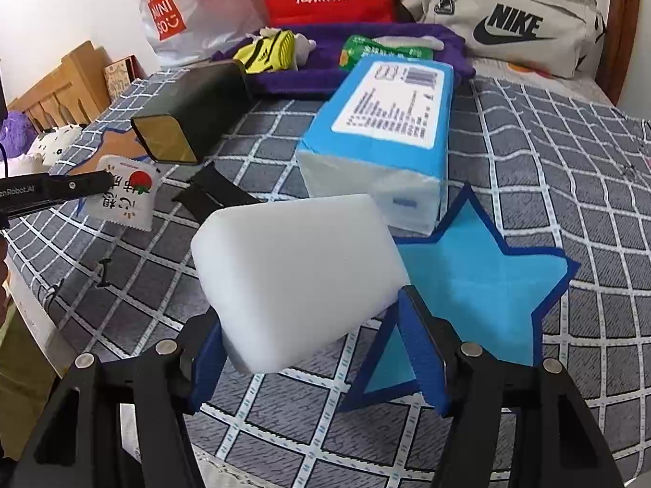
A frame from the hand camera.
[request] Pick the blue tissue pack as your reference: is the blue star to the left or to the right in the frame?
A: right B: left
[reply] A: right
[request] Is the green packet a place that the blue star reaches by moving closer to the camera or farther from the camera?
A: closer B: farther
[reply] B: farther
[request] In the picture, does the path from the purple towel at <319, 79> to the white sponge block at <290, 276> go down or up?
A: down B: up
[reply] A: down
